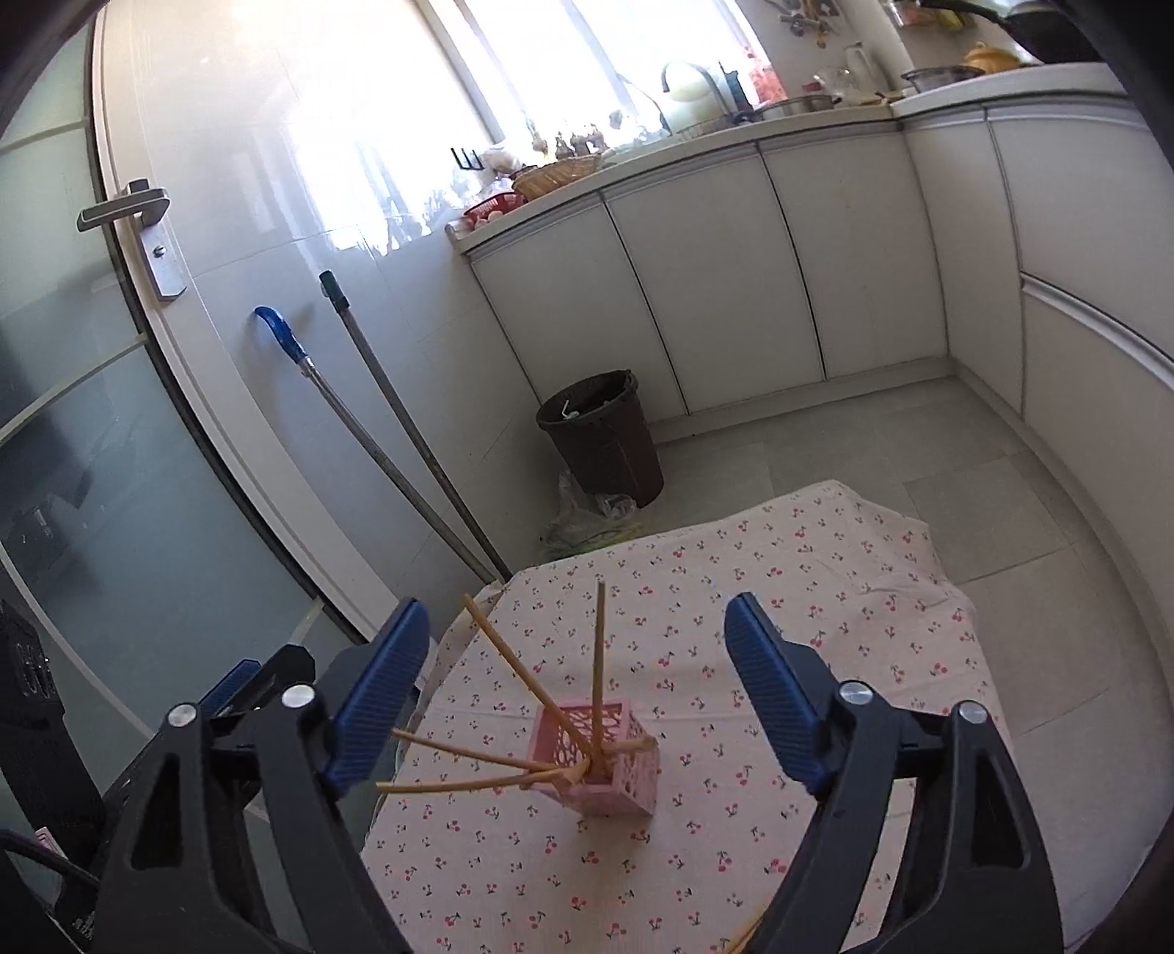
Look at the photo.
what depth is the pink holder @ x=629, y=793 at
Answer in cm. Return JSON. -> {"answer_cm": 27.1}
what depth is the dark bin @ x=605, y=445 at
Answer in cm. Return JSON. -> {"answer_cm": 102.8}
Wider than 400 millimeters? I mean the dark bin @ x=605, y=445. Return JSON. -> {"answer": false}
